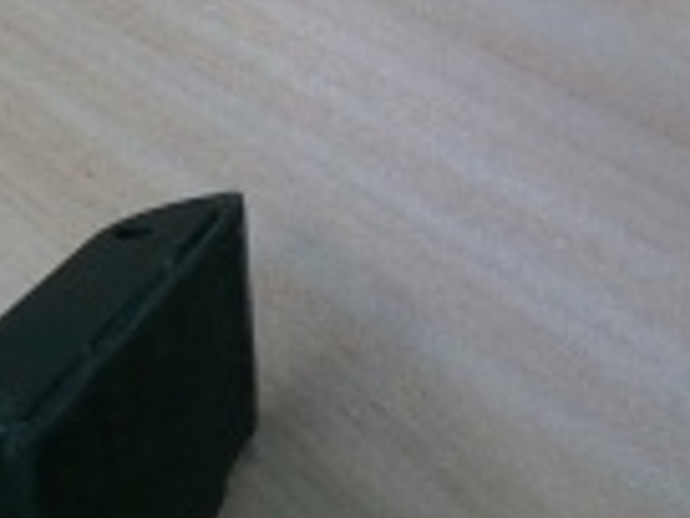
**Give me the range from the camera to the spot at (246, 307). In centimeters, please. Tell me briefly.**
From the lens, the spot at (246, 307) is about 9.0 cm away.

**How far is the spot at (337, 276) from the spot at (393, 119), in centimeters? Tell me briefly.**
distance from the spot at (337, 276) to the spot at (393, 119) is roughly 1.9 cm

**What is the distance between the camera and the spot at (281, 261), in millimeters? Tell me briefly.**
The estimated depth of the spot at (281, 261) from the camera is 113 mm.

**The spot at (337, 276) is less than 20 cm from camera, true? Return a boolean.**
true

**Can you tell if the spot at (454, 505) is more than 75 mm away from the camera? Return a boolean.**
true

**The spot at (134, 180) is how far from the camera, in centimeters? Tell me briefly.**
In this image, the depth of the spot at (134, 180) is roughly 12.0 cm.

